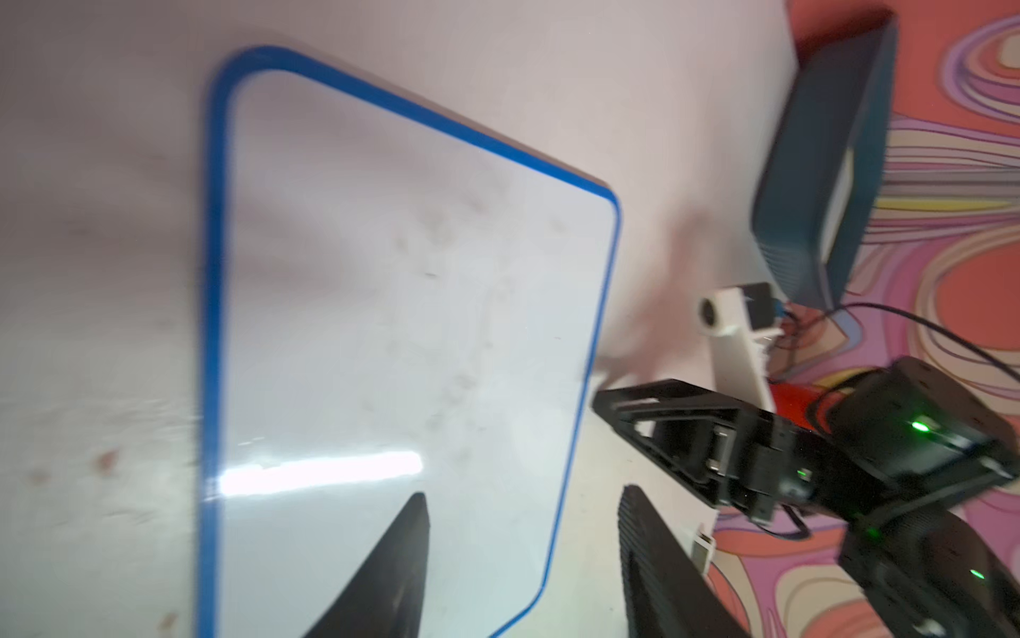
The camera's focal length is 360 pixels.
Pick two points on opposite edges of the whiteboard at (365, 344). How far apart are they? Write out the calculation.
Physical size ≈ 21.3 cm
Edge pixels: (205, 341), (593, 349)
Size in pixels = √((593 − 205)² + (349 − 341)²) = 388 px
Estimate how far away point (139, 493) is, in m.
0.112
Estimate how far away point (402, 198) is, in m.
0.145
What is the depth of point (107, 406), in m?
0.103
